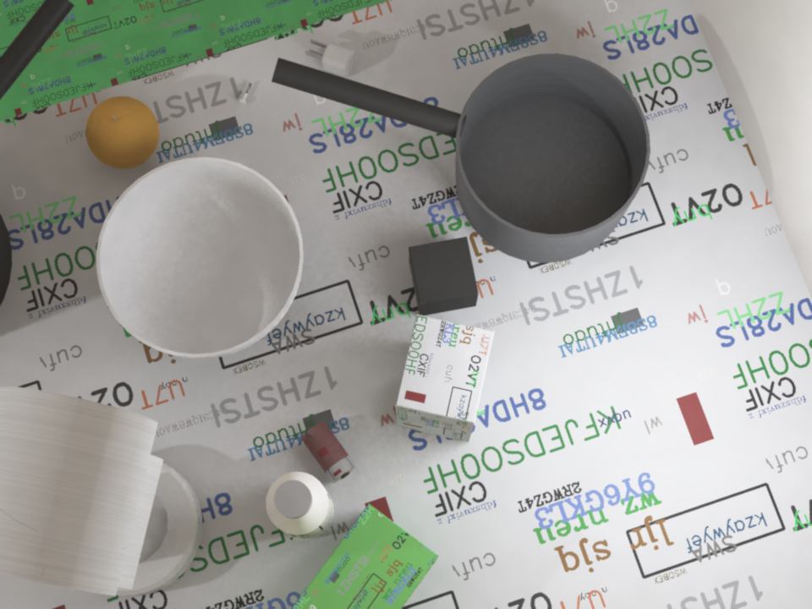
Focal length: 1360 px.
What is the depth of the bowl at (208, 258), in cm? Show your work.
Real span ≈ 18.0 cm
Endpoints: (96, 258), (303, 258)
Span in the image = 303 - 96 = 207 px
Distance from the camera = focal length × real span / span in the image = 1360 × 18.0 / 207 = 118.3 cm
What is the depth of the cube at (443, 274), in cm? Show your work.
Real span ≈ 6.4 cm
Endpoints: (437, 242), (450, 310)
Span in the image = √((450 - 437)² + (310 - 242)²) = 69 px
Distance from the camera = focal length × real span / span in the image = 1360 × 6.4 / 69 = 126.1 cm
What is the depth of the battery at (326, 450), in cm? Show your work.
Real span ≈ 5.2 cm
Endpoints: (311, 428), (345, 476)
Span in the image = √((345 - 311)² + (476 - 428)²) = 59 px
Distance from the camera = focal length × real span / span in the image = 1360 × 5.2 / 59 = 119.9 cm
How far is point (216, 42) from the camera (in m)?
2.098
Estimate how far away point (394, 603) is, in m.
1.130
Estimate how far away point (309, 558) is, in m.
1.206
